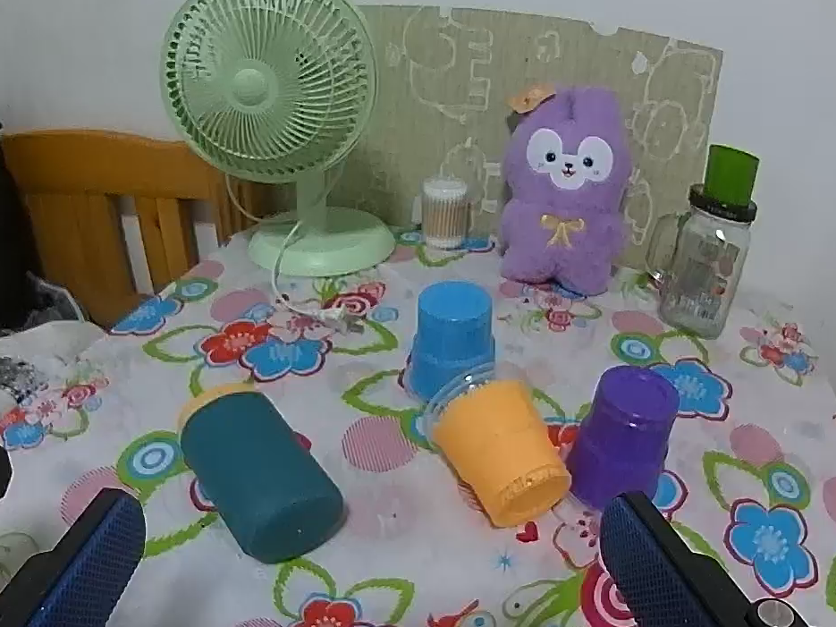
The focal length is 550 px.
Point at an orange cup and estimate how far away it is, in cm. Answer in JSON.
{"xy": [487, 429], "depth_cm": 31.1}
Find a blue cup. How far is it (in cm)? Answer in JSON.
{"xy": [452, 344], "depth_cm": 37.6}
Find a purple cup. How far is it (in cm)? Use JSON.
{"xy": [621, 445], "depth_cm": 29.3}
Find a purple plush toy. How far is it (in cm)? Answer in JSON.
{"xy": [566, 159], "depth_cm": 52.0}
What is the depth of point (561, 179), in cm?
52.2
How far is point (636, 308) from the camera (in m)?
0.537
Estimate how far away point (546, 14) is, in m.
0.513
